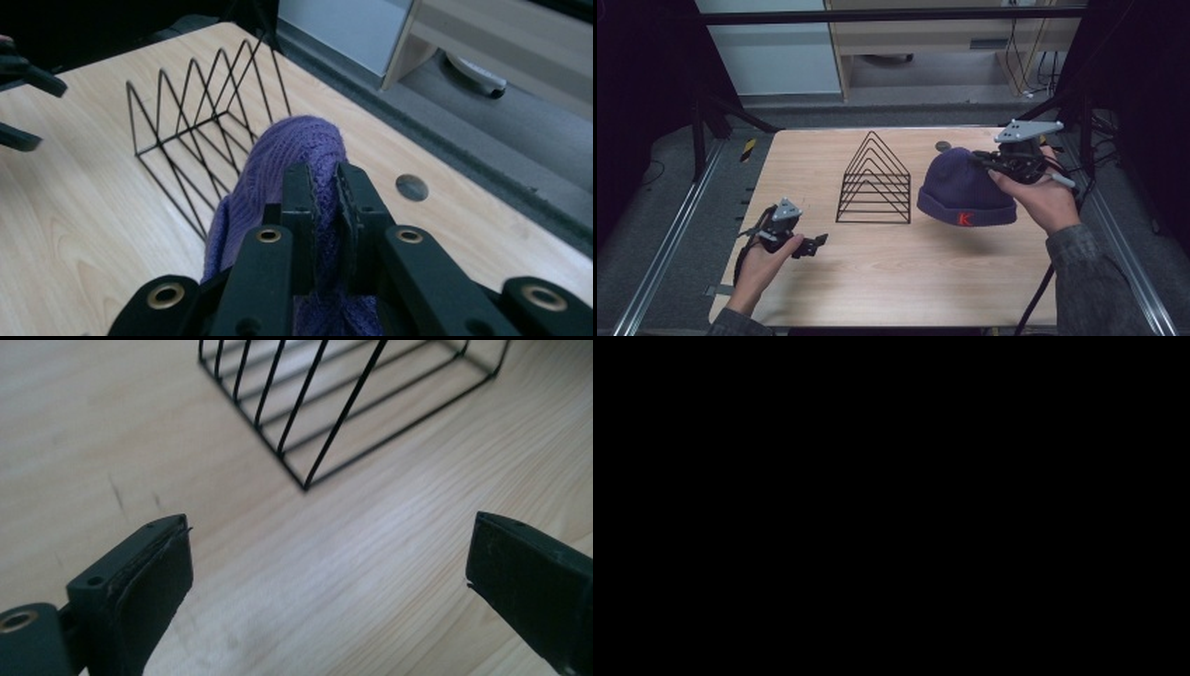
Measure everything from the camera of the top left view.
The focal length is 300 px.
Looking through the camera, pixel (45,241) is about 338 millimetres away.
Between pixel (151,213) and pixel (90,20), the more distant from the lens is pixel (90,20).
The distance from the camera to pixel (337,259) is 93 millimetres.
